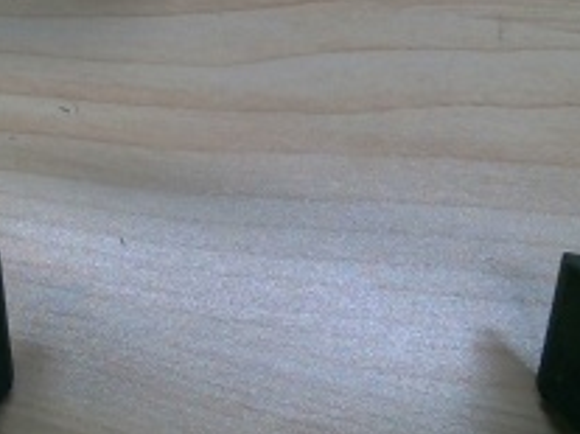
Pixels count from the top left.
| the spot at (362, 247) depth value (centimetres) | 6 |
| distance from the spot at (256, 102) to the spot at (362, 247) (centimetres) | 2 |
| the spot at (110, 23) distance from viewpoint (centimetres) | 7 |
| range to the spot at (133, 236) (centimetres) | 6 |
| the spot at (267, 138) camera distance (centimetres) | 6 |
